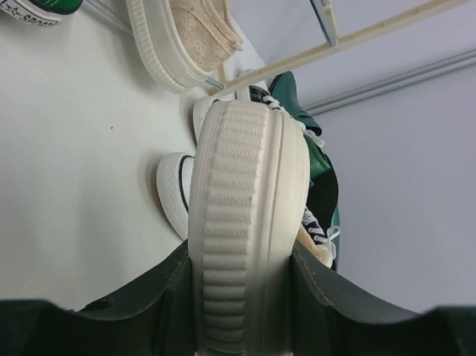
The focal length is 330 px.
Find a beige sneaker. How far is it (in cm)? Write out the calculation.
Pixel: (184, 37)
Endpoints: (139, 50), (232, 27)
Size in pixels = sqrt((232 - 139)^2 + (50 - 27)^2) = 96 px
Physical size ≈ 9.1 cm
Depth = focal length * physical size / size in pixels = 330 * 9.1 / 96 = 31.3 cm
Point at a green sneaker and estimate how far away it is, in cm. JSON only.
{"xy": [38, 13], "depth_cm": 20.5}
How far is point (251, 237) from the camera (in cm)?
10.6
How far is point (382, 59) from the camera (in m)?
0.82
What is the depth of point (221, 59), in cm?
32.3
